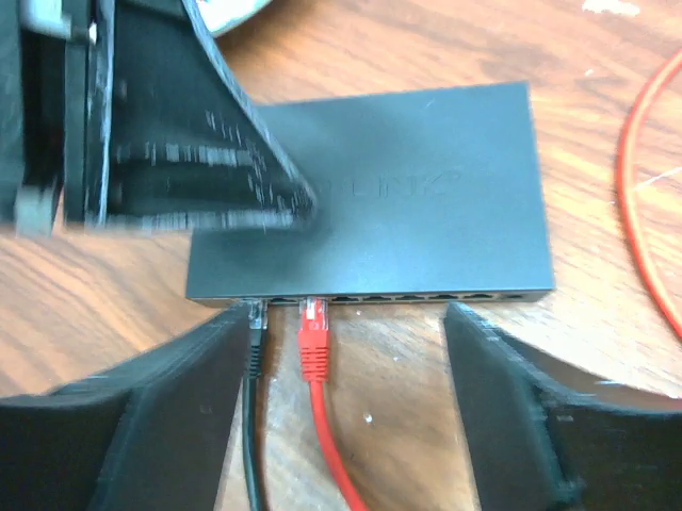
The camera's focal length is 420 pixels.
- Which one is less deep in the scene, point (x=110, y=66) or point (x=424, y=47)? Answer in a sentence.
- The nearer to the camera, of point (x=110, y=66) and point (x=424, y=47), is point (x=110, y=66).
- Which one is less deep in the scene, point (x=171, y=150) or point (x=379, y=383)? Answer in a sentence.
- The nearer to the camera, of point (x=171, y=150) and point (x=379, y=383), is point (x=171, y=150).
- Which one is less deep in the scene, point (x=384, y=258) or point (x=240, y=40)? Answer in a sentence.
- The nearer to the camera, of point (x=384, y=258) and point (x=240, y=40), is point (x=384, y=258).
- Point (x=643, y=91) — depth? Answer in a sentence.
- Point (x=643, y=91) appears at a camera distance of 20.9 cm.
